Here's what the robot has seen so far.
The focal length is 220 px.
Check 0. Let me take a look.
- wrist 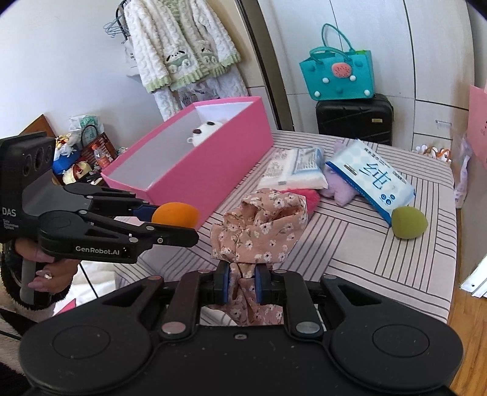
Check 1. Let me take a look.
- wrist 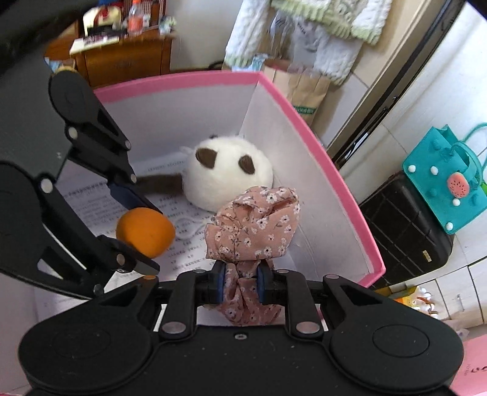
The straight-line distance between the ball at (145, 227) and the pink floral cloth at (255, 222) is 7.8 cm.
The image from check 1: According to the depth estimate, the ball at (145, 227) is 14.8 cm from the camera.
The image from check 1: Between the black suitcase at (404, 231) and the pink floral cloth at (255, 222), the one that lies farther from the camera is the black suitcase.
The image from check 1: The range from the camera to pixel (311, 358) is 4.5 cm.
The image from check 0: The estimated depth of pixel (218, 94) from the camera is 132.2 cm.
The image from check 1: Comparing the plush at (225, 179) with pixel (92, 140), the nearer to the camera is pixel (92, 140).
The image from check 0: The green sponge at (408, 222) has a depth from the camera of 20.8 cm.
